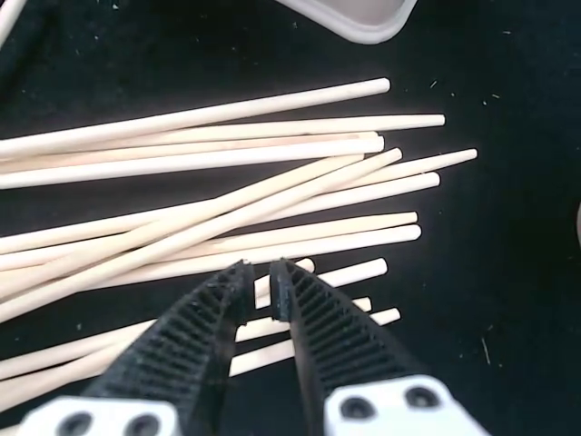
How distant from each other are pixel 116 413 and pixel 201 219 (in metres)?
0.090

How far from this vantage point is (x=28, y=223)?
5.97 inches

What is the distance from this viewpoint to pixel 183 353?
9.2 centimetres

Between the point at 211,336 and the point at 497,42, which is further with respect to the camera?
the point at 497,42

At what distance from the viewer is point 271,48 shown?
0.562 ft

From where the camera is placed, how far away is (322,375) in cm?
8.7

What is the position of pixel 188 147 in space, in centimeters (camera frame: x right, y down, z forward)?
(-4.4, -2.8, 16.1)

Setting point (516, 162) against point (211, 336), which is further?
point (516, 162)

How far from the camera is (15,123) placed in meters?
0.158

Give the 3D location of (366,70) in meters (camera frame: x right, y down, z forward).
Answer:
(0.027, -0.062, 0.173)

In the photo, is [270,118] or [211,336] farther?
[270,118]

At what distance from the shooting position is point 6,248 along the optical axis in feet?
0.485

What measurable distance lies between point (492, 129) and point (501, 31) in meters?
0.047

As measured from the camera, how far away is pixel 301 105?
166mm

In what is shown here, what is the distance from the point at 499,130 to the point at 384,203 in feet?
0.196

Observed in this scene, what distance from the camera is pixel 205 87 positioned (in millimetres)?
166

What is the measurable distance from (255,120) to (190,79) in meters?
0.031
